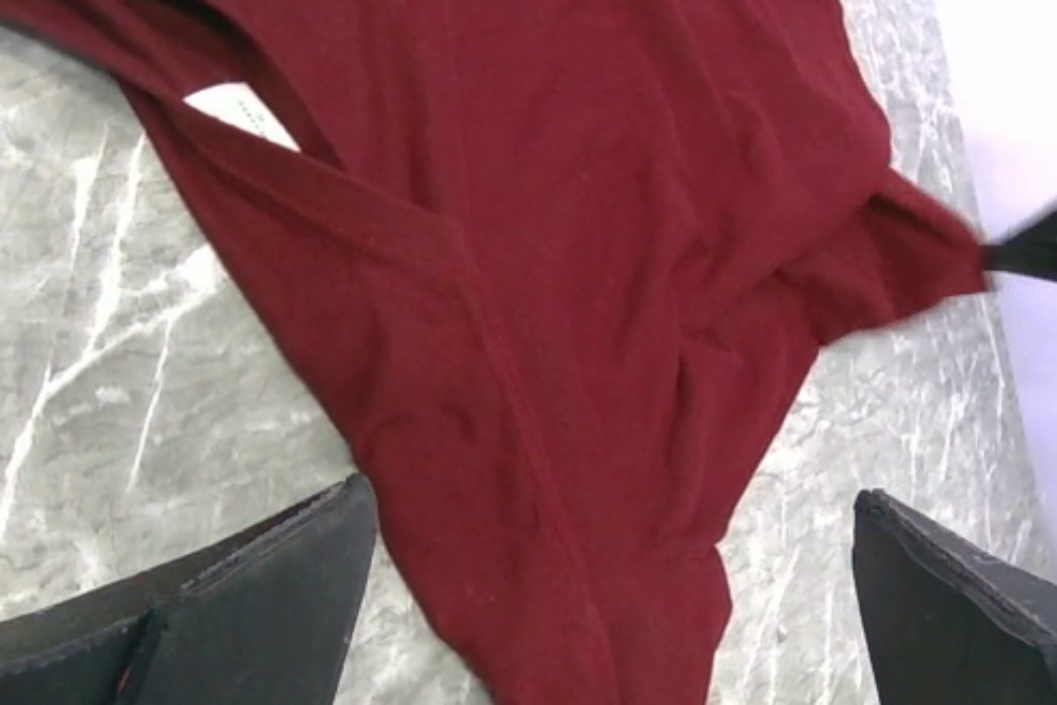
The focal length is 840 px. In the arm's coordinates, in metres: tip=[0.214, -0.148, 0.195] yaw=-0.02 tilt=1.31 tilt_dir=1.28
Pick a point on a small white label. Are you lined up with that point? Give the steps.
Small white label: pixel (228, 104)
Going straight down, the gripper lands at: (232, 576)
Gap right in the picture ≈ -0.030 m
Gap up in the picture ≈ 0.162 m
Picture right, in the arm's axes = (cos(yaw), sin(yaw)) = (cos(-0.02), sin(-0.02)) = (1.000, -0.020)
Picture up, in the arm's axes = (-sin(yaw), cos(yaw)) = (0.020, 1.000)
Move = gap right × picture right + gap up × picture up = -0.030 × (1.000, -0.020) + 0.162 × (0.020, 1.000) = (-0.027, 0.163) m
New position = tip + move = (0.214, -0.148) + (-0.027, 0.163) = (0.187, 0.015) m
Distance to move = √((-0.027)² + 0.163²) = 0.165 m
Lined up (within 0.02 m)? 0.165 ≥ 0.02, so no
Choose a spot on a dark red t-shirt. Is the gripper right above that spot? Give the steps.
Dark red t-shirt: pixel (583, 211)
Going straight down, the gripper lands at: (232, 576)
Gap right in the picture ≈ 0.133 m
Gap up in the picture ≈ 0.190 m
Picture right, in the arm's axes = (cos(yaw), sin(yaw)) = (cos(-0.02), sin(-0.02)) = (1.000, -0.020)
Picture up, in the arm's axes = (-sin(yaw), cos(yaw)) = (0.020, 1.000)
Move = gap right × picture right + gap up × picture up = 0.133 × (1.000, -0.020) + 0.190 × (0.020, 1.000) = (0.137, 0.187) m
New position = tip + move = (0.214, -0.148) + (0.137, 0.187) = (0.351, 0.039) m
Distance to move = √(0.137² + 0.187²) = 0.232 m
Lined up (within 0.02 m)? 0.232 ≥ 0.02, so no
